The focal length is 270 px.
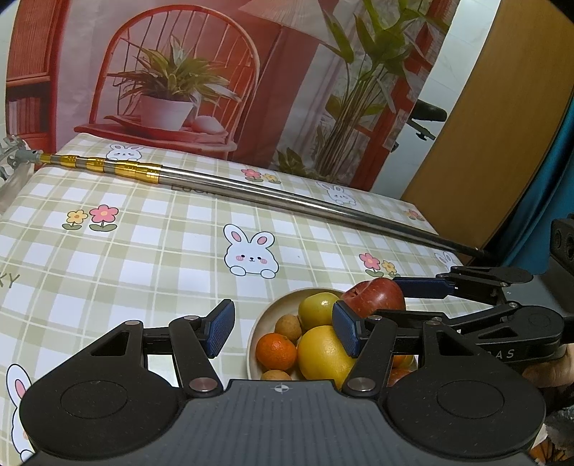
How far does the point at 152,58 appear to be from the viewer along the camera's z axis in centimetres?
45.2

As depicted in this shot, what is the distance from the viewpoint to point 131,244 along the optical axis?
10.71 inches

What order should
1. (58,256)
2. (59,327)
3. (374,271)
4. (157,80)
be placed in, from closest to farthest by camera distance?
(59,327), (58,256), (374,271), (157,80)

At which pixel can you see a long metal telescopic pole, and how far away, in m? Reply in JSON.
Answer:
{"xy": [287, 197], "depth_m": 0.431}

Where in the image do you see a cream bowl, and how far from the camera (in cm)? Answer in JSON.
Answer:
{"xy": [273, 307], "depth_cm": 25.3}

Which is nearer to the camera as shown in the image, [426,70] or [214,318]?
[214,318]

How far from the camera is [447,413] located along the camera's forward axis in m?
0.042

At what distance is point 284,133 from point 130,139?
41.7 cm

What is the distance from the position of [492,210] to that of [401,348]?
2.428 feet

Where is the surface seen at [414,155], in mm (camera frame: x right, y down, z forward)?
(589, -381, 1022)

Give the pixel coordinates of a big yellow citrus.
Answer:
[323,352]

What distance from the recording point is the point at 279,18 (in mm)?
458

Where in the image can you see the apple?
(377, 295)

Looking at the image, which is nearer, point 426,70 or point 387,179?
point 426,70

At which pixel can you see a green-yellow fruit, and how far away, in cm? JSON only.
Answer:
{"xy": [318, 308], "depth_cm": 24.6}

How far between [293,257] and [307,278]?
3.7 cm

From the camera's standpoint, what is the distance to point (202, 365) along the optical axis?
68 millimetres

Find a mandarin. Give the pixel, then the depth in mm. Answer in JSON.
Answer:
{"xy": [276, 351], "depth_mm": 204}

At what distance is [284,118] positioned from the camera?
2.165 feet

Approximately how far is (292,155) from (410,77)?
0.454m

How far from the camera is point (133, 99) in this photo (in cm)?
50.8

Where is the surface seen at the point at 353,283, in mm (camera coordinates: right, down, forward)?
(104, 58, 364)

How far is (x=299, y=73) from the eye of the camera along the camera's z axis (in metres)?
0.574
